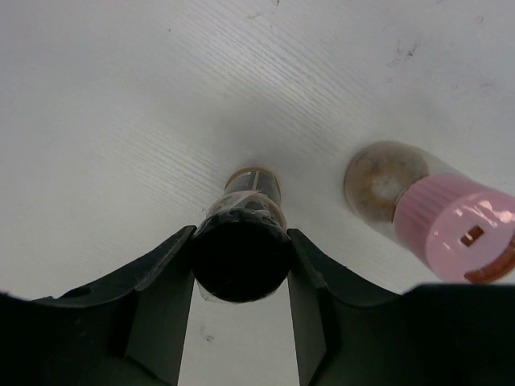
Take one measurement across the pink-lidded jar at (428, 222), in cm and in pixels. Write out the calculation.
Actual span ~ 4.6 cm
Edge pixels: (413, 252), (456, 170)
Span in the image = sqrt((456 - 413)**2 + (252 - 170)**2) = 93 px
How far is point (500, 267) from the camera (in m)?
0.141
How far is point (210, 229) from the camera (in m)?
0.120
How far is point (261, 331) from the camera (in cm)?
27.5
